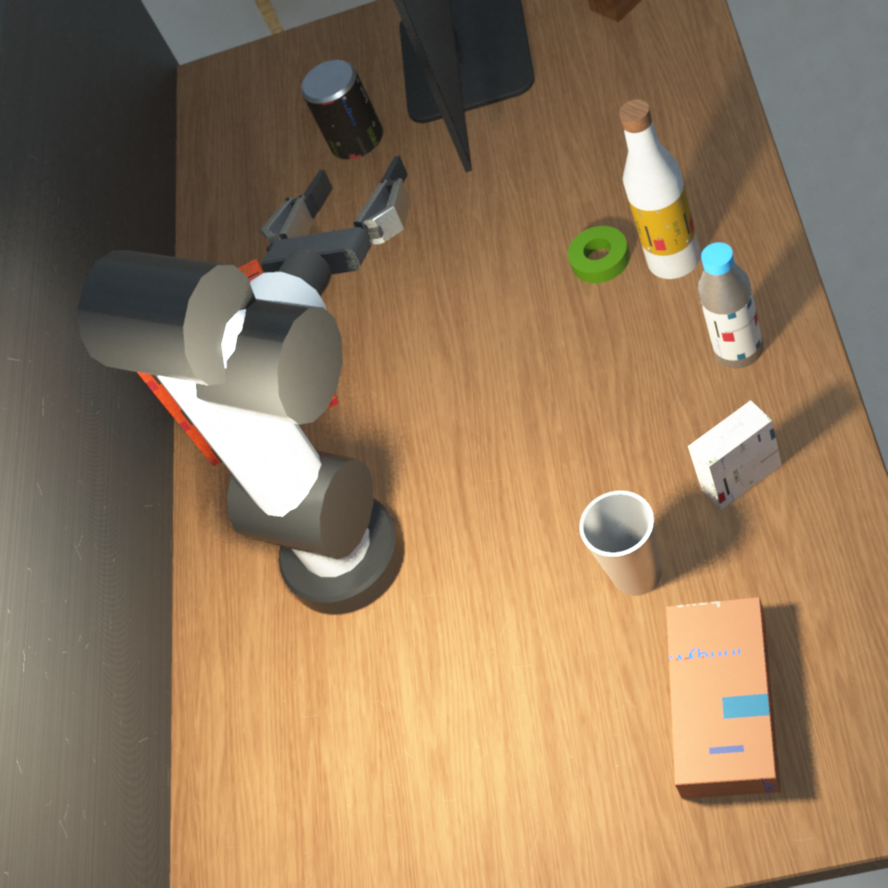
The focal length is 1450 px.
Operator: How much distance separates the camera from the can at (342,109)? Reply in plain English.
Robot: The range from the camera to the can at (342,109) is 1.80 m.
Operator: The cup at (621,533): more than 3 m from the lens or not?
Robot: No.
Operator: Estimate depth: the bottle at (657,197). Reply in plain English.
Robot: The distance between the lens and the bottle at (657,197) is 1.51 m.
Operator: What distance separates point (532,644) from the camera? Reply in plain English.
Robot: By my estimate, point (532,644) is 1.42 m from the camera.
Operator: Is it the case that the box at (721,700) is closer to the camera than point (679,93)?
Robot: Yes.
